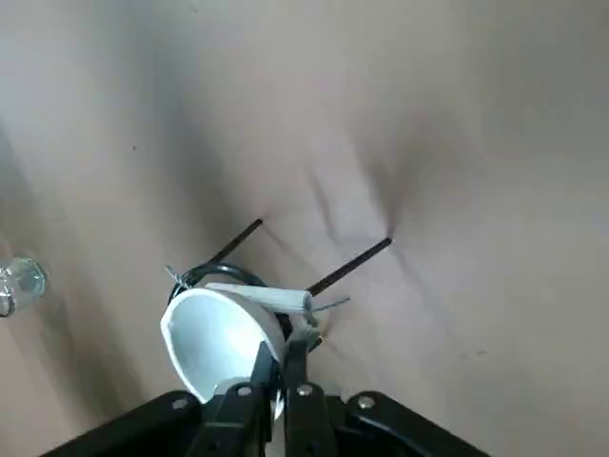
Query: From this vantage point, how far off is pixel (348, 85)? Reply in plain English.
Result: Pixel (348, 85) has a depth from the camera of 25.5 centimeters.
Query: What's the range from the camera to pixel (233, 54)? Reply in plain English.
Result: From where the picture was taken, pixel (233, 54) is about 28.5 centimeters away.
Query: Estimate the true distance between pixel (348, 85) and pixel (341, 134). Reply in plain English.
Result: distance from pixel (348, 85) to pixel (341, 134) is roughly 3.4 centimeters
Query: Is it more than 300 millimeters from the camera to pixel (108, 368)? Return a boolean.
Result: true
